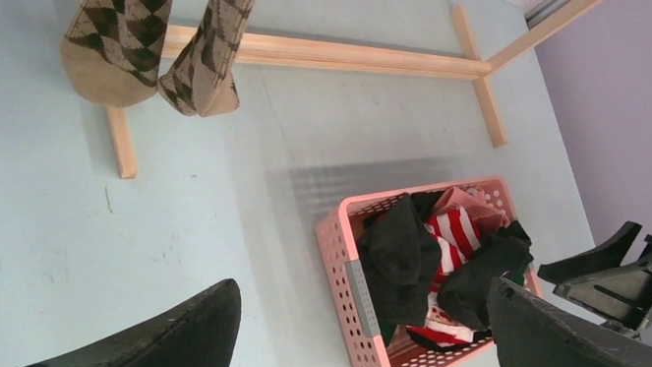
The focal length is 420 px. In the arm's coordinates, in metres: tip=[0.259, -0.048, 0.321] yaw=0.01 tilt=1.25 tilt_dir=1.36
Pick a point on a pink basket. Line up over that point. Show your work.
Pink basket: pixel (376, 364)
Going straight down, the gripper lands at: (187, 339)
Offset right in the image ≈ 0.182 m
Offset up in the image ≈ -0.023 m
Image right, in the arm's axes = (cos(yaw), sin(yaw)) = (cos(0.01), sin(0.01)) = (1.000, 0.010)
Image up, in the arm's axes = (-sin(yaw), cos(yaw)) = (-0.010, 1.000)
Move = offset right × image right + offset up × image up = 0.182 × (1.000, 0.010) + (-0.023) × (-0.010, 1.000) = (0.182, -0.021) m
Target = tip + move = (0.259, -0.048) + (0.182, -0.021) = (0.441, -0.069) m
Distance to move = √(0.182² + (-0.021)²) = 0.183 m
Already lined up (within 0.02 m)? 0.183 ≥ 0.02, so no
